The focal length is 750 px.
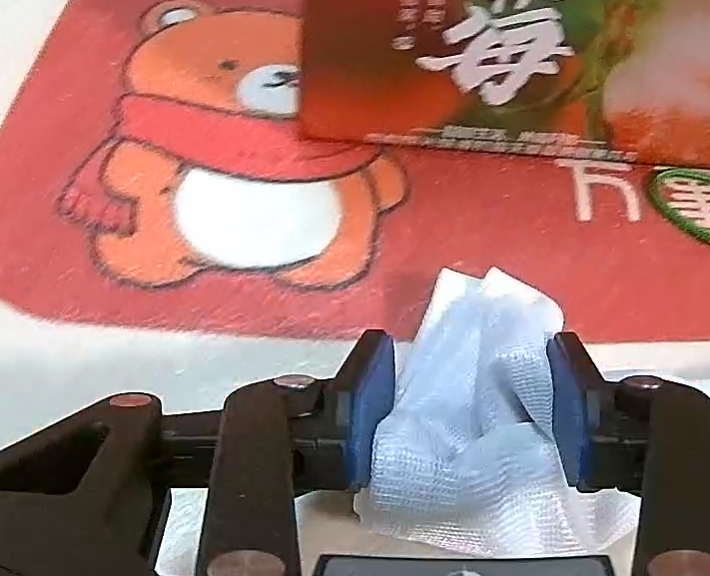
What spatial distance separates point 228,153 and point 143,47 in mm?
65

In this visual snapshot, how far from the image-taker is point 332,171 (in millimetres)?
223

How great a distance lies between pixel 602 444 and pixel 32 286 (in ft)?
0.489

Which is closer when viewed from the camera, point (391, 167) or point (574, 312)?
point (574, 312)

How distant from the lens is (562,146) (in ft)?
0.750

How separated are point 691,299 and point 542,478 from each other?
0.091m

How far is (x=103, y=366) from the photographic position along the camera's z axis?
175 millimetres

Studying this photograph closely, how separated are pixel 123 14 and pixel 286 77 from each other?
0.245 feet

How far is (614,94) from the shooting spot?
211mm

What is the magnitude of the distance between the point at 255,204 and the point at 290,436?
0.128m

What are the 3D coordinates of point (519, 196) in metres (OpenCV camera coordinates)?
(0.050, -0.028, 0.224)

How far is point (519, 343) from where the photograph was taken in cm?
16.2

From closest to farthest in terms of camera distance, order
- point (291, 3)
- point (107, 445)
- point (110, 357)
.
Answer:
1. point (107, 445)
2. point (110, 357)
3. point (291, 3)

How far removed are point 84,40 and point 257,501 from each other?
0.226 meters

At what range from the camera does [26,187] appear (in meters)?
0.207

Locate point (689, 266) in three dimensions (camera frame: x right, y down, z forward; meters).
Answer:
(0.101, -0.005, 0.213)

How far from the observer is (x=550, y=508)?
0.483 ft

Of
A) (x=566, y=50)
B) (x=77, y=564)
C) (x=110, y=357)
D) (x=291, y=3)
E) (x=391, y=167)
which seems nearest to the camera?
(x=77, y=564)

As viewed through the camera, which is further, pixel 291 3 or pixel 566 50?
pixel 291 3

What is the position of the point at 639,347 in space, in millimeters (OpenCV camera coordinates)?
(76, 18, 193)

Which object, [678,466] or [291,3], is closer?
[678,466]

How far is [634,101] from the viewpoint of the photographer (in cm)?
21.3

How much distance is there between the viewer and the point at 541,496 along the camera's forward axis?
0.482 feet
